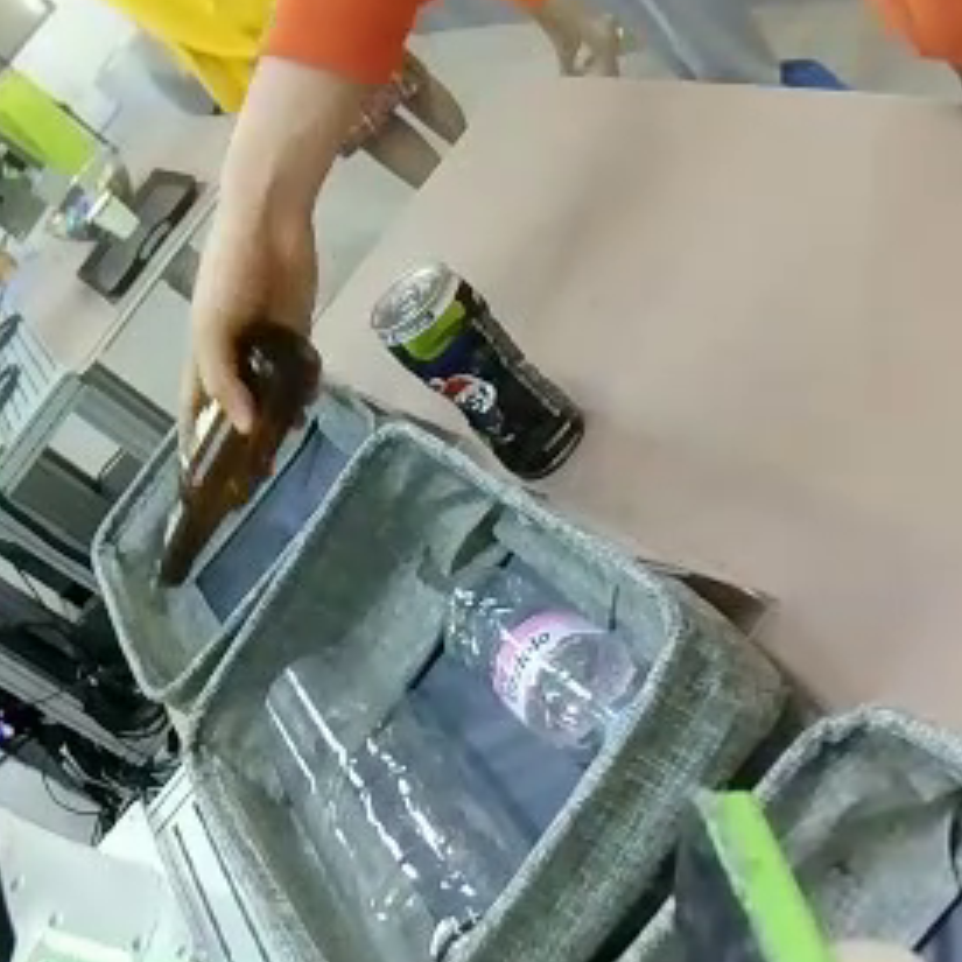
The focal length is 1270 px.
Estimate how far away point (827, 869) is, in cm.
40.2
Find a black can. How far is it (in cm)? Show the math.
Pixel: (432, 320)
Edge pixels: (395, 283), (568, 456)
Span in the image = √((568 − 395)² + (456 − 283)²) = 245 px
Actual span ≈ 14.1 cm
Distance = focal length × actual span ÷ span in the image = 1270 × 14.1 ÷ 245 = 73.1 cm
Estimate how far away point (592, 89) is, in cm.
95.8
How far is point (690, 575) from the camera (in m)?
0.57
